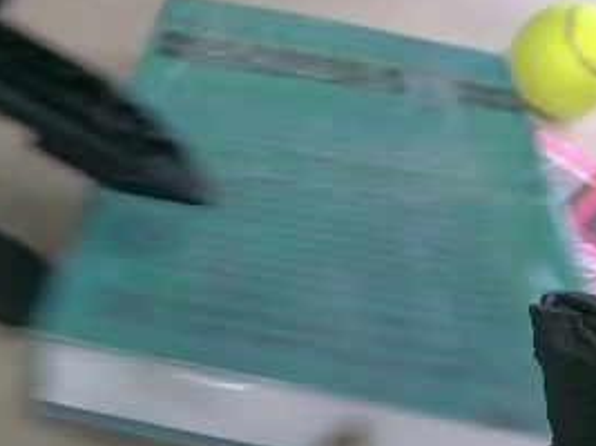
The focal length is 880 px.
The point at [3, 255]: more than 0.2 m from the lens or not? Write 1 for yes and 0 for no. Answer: 1
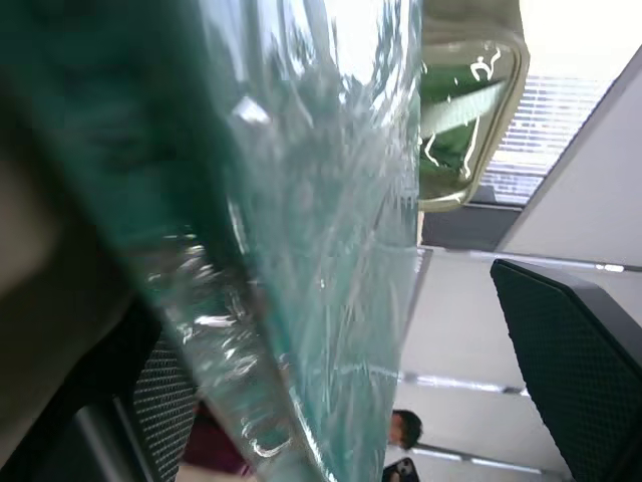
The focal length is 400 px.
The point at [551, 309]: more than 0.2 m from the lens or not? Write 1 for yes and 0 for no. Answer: 0
